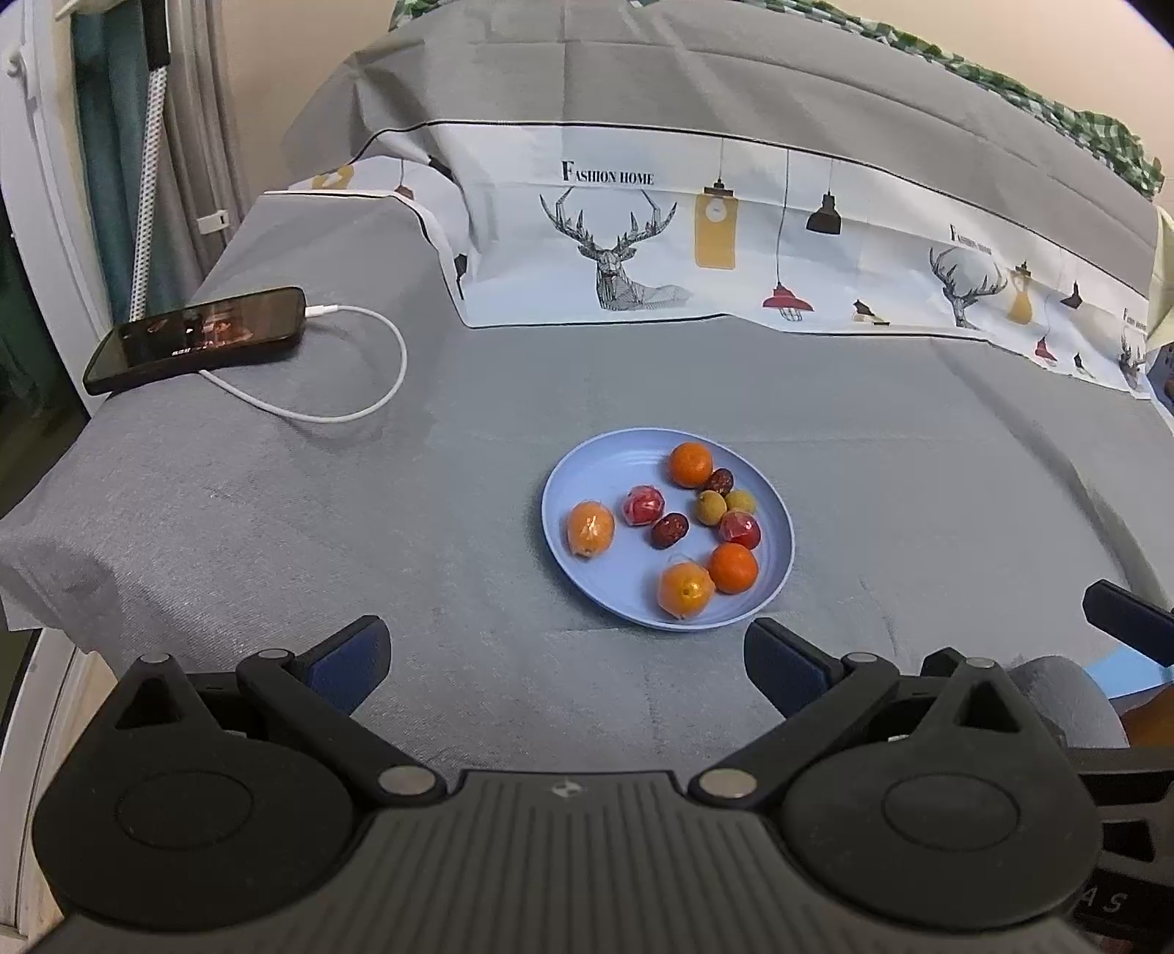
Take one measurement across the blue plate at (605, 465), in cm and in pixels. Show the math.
Actual size ≈ 19.7 cm
Edges: (552, 471), (781, 586)
Apparent size = √((781 − 552)² + (586 − 471)²) = 256 px
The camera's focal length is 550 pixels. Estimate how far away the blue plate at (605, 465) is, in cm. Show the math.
Depth = focal length × actual size ÷ apparent size = 550 × 19.7 ÷ 256 = 42.3 cm
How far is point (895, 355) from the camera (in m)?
0.64
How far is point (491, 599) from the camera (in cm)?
35.9
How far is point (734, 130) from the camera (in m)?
0.60
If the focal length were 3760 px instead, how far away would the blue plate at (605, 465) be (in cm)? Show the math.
Depth = focal length × actual size ÷ apparent size = 3760 × 19.7 ÷ 256 = 289.3 cm
